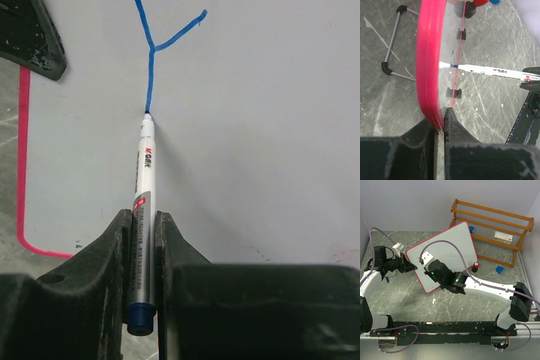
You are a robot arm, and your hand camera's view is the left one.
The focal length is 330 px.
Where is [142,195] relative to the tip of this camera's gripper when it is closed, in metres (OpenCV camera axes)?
(-0.003, -0.011, 0.003)

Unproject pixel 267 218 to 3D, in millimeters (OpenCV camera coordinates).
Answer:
(78, 35, 297)

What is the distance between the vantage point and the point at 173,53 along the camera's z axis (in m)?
0.183

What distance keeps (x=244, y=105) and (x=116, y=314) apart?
15.9 centimetres

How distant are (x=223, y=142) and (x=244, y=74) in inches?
1.99

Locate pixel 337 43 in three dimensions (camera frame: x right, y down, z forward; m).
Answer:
(0.089, -0.077, 0.188)

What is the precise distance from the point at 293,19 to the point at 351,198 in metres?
0.168

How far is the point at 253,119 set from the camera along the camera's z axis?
0.717ft

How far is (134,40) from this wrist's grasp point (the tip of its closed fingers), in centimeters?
9.9

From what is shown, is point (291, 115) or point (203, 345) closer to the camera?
point (203, 345)

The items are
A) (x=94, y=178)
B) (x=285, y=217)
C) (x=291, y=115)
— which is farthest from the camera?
(x=285, y=217)

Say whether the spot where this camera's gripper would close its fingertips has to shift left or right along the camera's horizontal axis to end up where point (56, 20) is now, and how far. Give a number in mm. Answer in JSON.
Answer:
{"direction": "left", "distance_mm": 49}

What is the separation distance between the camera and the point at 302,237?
0.320 meters

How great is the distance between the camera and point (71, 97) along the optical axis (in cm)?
19.5

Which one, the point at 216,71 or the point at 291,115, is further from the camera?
the point at 291,115

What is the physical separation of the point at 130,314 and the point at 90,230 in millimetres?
184

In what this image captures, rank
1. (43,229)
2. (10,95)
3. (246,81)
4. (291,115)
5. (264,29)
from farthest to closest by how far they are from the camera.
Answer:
(10,95), (43,229), (291,115), (246,81), (264,29)

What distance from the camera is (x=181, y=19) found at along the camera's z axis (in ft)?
0.562

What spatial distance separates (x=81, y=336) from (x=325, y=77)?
0.201 meters

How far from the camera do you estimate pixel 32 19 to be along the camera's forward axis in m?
0.154

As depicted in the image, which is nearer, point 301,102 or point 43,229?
point 301,102

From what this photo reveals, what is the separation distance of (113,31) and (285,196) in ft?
0.614

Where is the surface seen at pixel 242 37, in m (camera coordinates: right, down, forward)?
(0.034, -0.078, 0.181)

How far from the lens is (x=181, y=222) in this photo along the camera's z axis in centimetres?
28.8

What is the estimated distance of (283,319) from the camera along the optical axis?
0.104 ft

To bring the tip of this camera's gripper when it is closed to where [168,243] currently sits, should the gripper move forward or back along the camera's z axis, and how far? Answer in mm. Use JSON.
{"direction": "back", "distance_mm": 46}

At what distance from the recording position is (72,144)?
0.218m
